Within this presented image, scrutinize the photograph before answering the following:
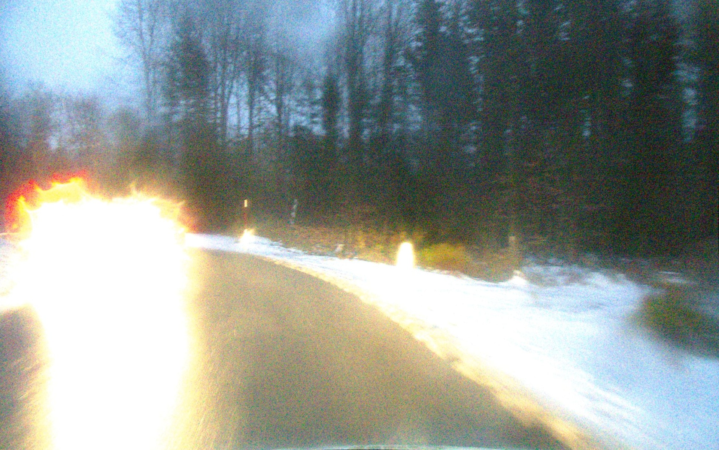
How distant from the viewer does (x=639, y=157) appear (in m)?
35.4

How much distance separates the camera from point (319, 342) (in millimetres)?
7690

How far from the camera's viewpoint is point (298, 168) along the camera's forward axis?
58.4 metres

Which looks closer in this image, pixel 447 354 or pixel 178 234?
pixel 447 354

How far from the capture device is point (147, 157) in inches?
2199

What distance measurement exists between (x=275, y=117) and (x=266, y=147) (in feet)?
13.1

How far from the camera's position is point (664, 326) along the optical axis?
10337mm

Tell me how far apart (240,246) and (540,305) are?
820 inches

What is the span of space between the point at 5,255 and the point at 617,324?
11002mm

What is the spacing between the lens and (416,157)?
89.7 feet

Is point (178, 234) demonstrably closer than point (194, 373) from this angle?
No

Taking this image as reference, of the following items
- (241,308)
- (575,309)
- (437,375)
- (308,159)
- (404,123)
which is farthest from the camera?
(308,159)

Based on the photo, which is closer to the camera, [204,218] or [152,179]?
[204,218]

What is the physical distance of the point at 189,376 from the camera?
6359 mm

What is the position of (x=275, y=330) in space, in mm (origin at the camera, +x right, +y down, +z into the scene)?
(-1271, 1475, 8584)

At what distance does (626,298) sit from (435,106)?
539 inches

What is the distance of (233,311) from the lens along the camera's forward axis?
10569mm

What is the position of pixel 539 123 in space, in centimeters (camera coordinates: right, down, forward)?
(1325, -703, 4593)

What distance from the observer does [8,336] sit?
34.6ft

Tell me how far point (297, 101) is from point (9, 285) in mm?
50601

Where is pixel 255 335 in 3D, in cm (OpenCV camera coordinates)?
(-149, 148, 821)

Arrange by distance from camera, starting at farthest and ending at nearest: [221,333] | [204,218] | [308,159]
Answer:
[308,159]
[204,218]
[221,333]

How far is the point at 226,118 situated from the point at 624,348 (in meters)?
42.5
